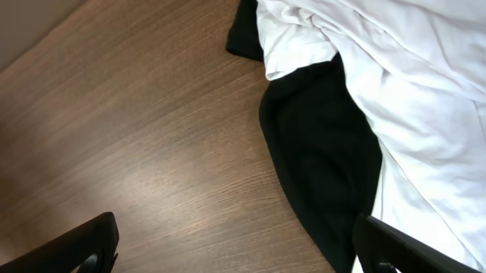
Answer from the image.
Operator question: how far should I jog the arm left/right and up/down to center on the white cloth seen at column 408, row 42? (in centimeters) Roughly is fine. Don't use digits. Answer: fifteen centimetres to the right; six centimetres up
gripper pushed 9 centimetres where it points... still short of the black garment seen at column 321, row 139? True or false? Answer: true
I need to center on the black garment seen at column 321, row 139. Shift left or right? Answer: right
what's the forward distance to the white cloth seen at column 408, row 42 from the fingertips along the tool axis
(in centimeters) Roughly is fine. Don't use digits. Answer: sixteen centimetres
